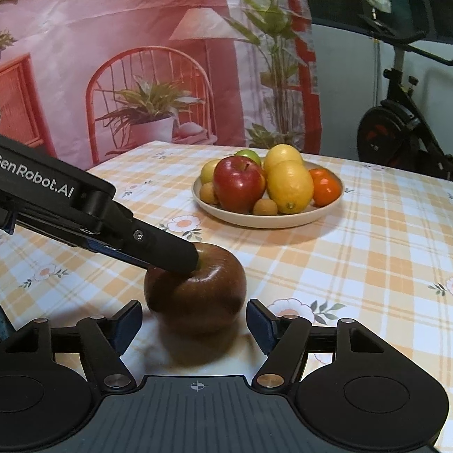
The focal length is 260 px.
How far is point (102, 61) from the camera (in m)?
0.59
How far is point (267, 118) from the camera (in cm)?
86.3
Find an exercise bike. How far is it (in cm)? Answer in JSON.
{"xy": [393, 131], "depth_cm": 89.0}
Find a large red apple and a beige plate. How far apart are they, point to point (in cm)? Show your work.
Large red apple: at (240, 184), depth ~ 26.0 cm
Beige plate: at (267, 222), depth ~ 24.4 cm
Offset across the image ~ 4.6 cm
Depth offset = 26.0 - 24.4 = 1.6 cm
Distance = sqrt(offset across the image**2 + depth offset**2) = sqrt(4.6**2 + 1.6**2) = 4.9 cm
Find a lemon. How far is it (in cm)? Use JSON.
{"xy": [290, 187], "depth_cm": 24.9}
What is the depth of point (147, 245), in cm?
12.2
